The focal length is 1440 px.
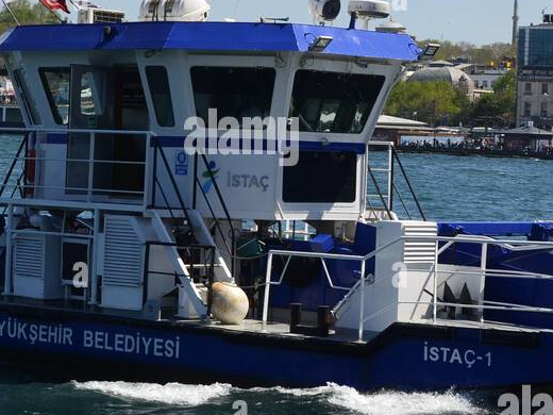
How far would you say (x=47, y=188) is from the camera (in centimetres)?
1871

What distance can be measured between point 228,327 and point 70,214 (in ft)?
10.7

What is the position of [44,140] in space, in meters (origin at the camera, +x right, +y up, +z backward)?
(-3.05, 0.87, -18.81)

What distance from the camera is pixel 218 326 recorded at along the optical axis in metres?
16.6

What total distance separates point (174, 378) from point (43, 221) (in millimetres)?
3230

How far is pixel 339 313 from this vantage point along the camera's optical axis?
16682mm

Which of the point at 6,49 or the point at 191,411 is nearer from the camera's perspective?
the point at 191,411

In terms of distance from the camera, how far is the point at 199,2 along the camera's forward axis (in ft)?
58.8

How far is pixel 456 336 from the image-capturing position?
1561cm

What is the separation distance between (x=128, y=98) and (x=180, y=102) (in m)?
1.23

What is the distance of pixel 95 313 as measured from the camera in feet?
56.8

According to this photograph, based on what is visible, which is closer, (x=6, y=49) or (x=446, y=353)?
(x=446, y=353)

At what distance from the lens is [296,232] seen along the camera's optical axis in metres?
19.4

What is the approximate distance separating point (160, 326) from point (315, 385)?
197 centimetres

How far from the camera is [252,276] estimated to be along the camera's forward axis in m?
17.8

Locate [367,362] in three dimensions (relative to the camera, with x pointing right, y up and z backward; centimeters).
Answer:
(100, -170, -1591)

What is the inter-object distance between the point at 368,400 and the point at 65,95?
591 cm

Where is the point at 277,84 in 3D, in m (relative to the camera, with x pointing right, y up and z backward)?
(0.01, 1.48, -17.36)

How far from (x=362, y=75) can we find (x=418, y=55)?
940 millimetres

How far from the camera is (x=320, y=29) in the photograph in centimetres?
1741
